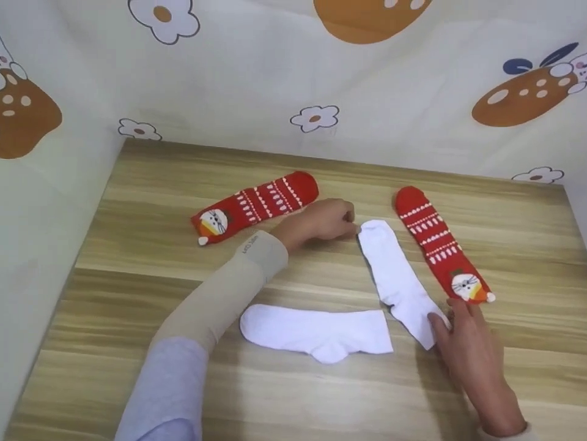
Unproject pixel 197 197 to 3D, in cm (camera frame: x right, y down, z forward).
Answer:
(-20.0, -4.7, 65.3)

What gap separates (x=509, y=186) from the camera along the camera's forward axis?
73.6 centimetres

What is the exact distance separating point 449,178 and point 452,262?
0.20m

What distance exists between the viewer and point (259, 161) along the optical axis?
69.8 centimetres

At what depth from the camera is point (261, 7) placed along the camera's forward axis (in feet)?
1.27

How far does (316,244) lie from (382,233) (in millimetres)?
134

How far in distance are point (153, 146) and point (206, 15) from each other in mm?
368

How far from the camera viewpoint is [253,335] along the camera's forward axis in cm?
53.3

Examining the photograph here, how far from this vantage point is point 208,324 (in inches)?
15.84

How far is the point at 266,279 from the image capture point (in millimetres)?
472

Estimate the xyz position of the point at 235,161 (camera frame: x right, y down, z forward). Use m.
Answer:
(-0.128, -0.130, 0.692)

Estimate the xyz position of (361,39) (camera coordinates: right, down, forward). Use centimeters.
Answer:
(8.4, -22.3, 39.8)

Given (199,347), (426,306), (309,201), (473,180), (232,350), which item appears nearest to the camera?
(199,347)

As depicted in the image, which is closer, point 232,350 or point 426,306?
point 232,350

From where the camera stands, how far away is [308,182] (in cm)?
68.3

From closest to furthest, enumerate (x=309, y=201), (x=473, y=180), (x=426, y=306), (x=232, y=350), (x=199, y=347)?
(x=199, y=347)
(x=232, y=350)
(x=426, y=306)
(x=309, y=201)
(x=473, y=180)

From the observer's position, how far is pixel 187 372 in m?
0.34

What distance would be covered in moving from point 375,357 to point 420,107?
428 millimetres

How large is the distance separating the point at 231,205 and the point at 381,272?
1.052ft

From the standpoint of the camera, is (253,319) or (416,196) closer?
(253,319)

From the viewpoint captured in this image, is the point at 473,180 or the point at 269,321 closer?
the point at 269,321

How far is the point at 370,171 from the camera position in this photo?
719 millimetres

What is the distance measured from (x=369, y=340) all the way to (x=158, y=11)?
0.57m
